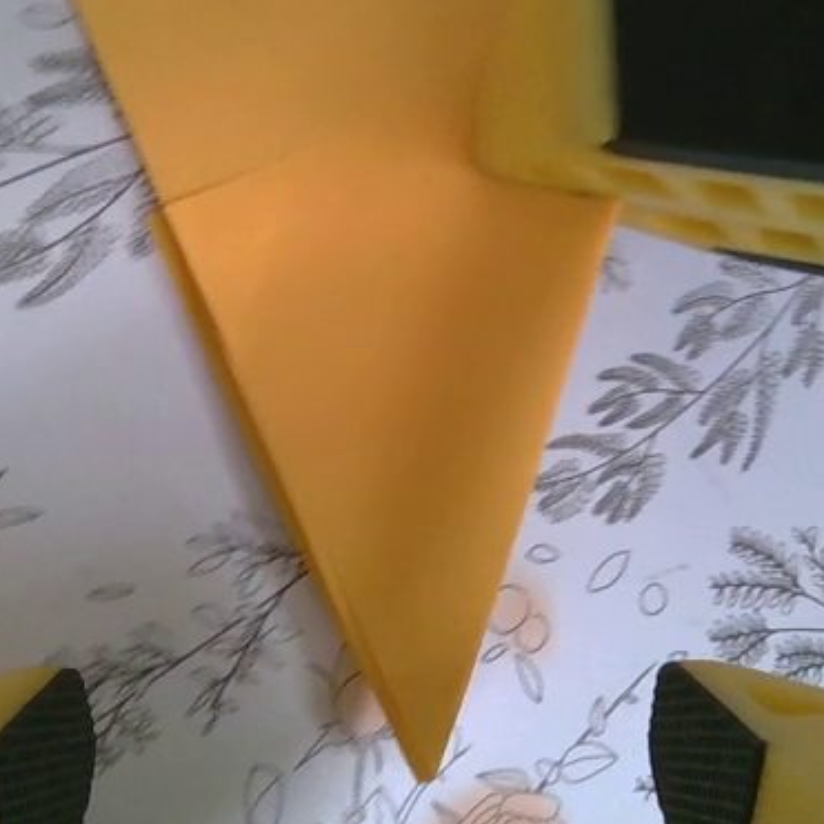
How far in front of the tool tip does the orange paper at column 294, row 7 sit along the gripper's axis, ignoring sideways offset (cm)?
7.9 cm more.
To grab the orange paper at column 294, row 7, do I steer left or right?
My answer: left.
